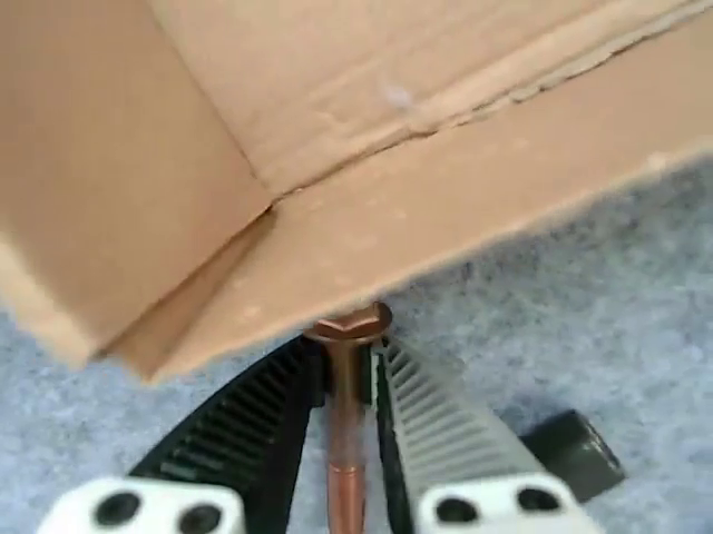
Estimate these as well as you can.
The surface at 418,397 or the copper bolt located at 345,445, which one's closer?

The surface at 418,397 sits closer.

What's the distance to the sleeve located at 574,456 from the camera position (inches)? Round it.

The depth is 4 in.

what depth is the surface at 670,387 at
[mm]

About 116 mm.

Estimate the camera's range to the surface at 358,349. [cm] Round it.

Somewhere near 11 cm.

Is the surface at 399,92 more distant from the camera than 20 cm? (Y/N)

N

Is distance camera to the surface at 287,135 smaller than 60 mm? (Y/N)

N

